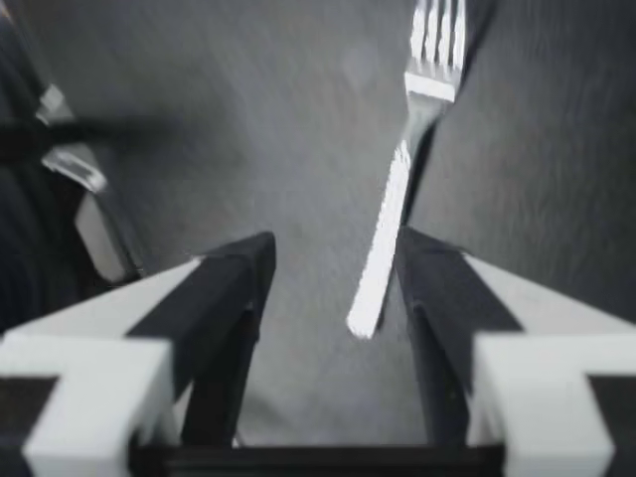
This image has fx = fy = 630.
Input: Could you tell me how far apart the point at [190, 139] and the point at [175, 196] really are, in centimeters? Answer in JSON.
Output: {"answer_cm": 3.8}
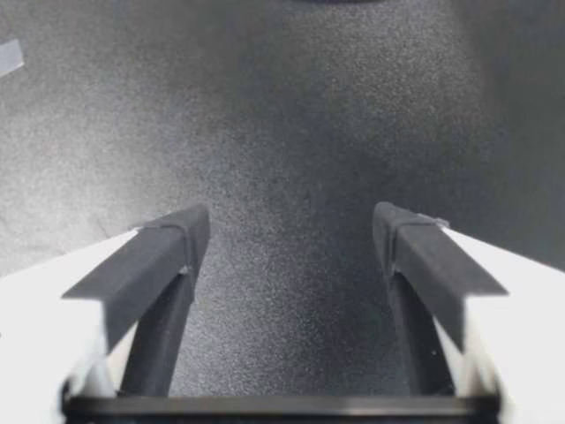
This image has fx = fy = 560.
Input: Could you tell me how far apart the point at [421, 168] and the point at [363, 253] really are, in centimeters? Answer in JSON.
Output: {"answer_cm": 5.0}
